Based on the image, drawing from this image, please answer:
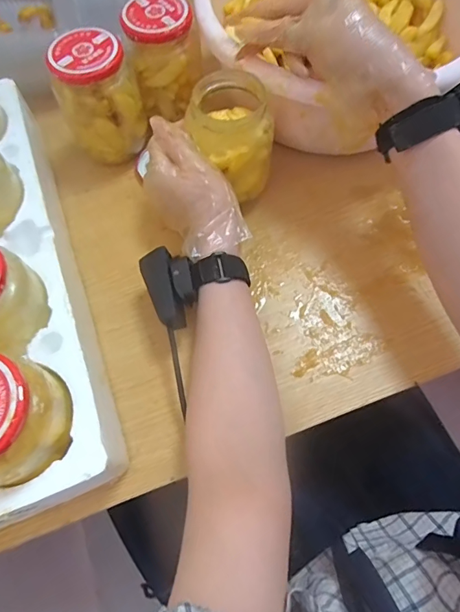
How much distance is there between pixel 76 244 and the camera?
0.442m

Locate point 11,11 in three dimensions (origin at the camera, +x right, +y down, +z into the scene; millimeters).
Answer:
(-277, -373, 530)

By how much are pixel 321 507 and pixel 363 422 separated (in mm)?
123

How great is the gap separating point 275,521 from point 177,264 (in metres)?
0.209

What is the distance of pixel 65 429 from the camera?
0.973ft

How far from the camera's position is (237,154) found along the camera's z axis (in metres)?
0.380

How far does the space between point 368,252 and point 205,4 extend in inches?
11.57

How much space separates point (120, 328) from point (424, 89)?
1.060 ft

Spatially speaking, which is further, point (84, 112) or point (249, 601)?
point (84, 112)

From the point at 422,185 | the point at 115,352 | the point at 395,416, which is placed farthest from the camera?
the point at 395,416

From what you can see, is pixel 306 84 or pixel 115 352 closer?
pixel 306 84

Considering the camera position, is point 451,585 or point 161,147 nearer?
point 451,585

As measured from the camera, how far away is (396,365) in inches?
15.16

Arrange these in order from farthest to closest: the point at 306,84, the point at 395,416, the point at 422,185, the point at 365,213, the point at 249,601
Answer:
the point at 395,416 → the point at 365,213 → the point at 306,84 → the point at 422,185 → the point at 249,601

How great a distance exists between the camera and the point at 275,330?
399 mm

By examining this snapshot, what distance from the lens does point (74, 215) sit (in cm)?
45.4

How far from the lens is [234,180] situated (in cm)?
40.2

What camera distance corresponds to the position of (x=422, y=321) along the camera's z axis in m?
0.395

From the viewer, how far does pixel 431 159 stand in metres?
0.316

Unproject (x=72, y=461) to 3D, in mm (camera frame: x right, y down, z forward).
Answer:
(-109, 108, 290)

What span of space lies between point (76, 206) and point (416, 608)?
1.483 feet

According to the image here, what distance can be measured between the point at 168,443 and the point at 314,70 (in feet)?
1.110

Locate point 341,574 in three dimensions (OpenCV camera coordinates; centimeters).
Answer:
(7.2, 17.4, 27.1)
